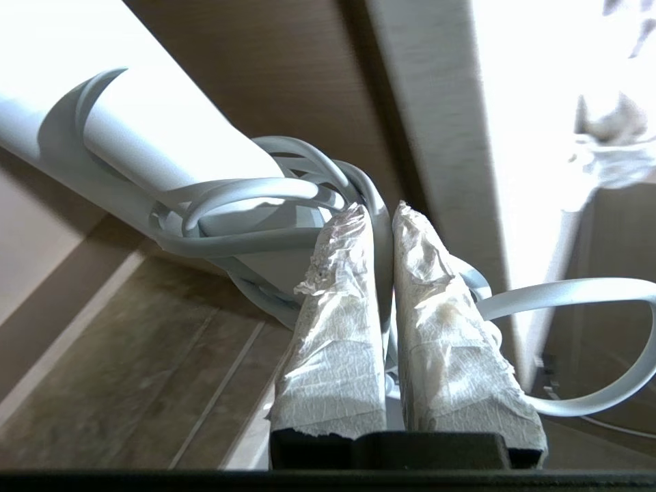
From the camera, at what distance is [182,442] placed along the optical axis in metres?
0.51

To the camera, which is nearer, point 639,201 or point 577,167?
point 577,167

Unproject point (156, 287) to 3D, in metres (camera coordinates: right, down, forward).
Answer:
(-0.258, 0.062, 0.667)

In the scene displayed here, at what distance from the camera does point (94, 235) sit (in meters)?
0.61

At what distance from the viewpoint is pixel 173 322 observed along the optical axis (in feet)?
2.02

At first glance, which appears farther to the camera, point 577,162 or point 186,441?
point 186,441

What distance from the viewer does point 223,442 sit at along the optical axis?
496 millimetres

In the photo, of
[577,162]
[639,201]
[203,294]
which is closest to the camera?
[577,162]

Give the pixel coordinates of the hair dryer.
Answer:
[110,129]

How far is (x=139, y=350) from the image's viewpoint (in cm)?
60.3

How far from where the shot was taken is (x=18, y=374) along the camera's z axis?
0.49 metres

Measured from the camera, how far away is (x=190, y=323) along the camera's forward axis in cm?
60.9

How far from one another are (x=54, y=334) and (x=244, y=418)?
237 millimetres

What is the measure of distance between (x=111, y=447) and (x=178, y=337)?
0.486 feet

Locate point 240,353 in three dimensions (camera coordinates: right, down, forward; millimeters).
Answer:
(-110, 135, 555)

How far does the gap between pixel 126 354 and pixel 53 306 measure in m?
0.12

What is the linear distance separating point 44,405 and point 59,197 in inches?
11.10

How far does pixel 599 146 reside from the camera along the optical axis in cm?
36.0
